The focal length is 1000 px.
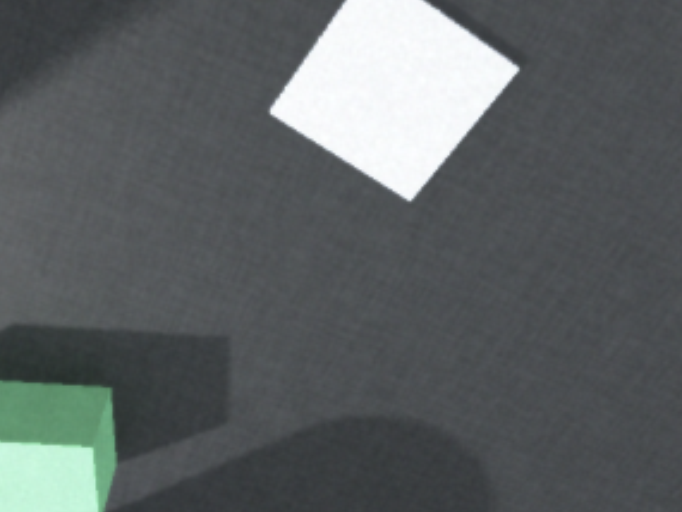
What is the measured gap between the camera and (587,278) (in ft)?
1.12

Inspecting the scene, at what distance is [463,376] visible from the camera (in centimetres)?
36.4

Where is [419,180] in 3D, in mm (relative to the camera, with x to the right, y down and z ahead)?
(25, -24, 320)

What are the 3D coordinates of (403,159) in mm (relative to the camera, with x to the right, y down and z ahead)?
(19, -30, 316)

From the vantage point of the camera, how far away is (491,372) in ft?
1.19

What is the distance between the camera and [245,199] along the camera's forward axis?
1.071 ft

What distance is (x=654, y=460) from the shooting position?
1.264 ft

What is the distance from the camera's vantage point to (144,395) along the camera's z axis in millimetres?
369

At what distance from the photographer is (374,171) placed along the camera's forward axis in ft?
1.04

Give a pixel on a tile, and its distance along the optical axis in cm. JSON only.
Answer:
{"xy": [393, 84], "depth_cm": 30.4}

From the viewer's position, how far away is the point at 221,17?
29.6 cm
